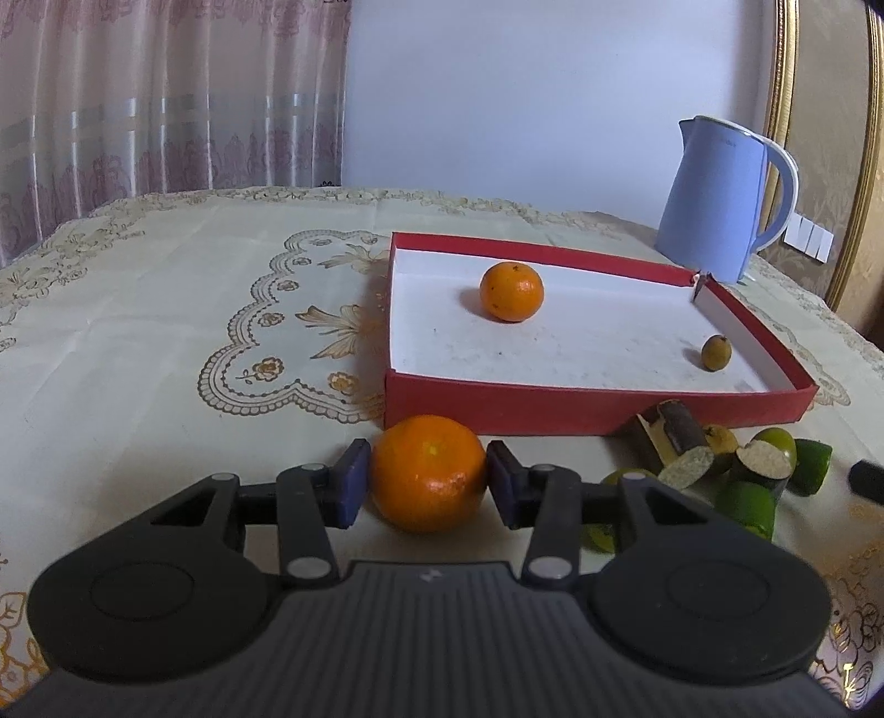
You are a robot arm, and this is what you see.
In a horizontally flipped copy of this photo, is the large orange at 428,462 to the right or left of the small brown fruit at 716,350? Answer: right
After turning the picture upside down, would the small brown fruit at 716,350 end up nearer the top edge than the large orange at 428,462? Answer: no
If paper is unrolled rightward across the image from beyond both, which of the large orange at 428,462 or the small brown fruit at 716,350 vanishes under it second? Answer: the small brown fruit
